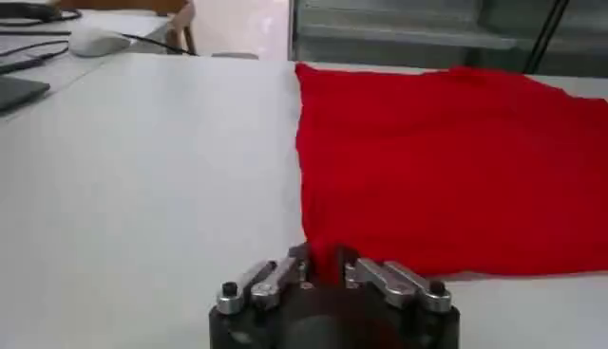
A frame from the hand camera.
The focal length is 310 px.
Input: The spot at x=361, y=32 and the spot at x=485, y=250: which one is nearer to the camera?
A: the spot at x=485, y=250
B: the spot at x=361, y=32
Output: A: the spot at x=485, y=250
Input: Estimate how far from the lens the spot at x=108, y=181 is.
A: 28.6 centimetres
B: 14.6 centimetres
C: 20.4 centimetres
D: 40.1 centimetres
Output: A: 28.6 centimetres
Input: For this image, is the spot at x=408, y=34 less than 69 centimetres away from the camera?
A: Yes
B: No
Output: B: No
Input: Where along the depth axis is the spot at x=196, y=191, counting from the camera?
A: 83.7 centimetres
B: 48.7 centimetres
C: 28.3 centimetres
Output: C: 28.3 centimetres
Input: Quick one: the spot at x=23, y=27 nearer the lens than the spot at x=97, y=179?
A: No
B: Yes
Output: A: No
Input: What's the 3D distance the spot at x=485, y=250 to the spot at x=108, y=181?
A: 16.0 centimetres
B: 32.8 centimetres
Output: B: 32.8 centimetres
